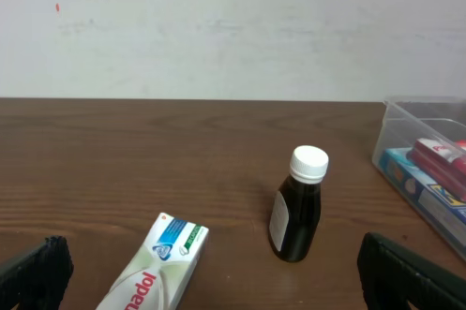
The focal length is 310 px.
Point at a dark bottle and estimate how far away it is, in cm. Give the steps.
Location: (295, 212)
Edge pixels: (275, 198), (320, 208)
Size in the image = sqrt((320 - 275)^2 + (208 - 198)^2) = 46 px
Physical size: about 4.1 cm
Distance = focal length * physical size / size in the image = 310 * 4.1 / 46 = 27.6 cm
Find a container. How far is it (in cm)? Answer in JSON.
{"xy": [450, 121], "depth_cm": 42.4}
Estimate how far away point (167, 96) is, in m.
0.62
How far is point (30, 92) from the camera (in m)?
0.60
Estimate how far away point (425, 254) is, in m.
0.31
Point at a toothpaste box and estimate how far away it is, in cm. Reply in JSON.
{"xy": [150, 285], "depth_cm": 23.4}
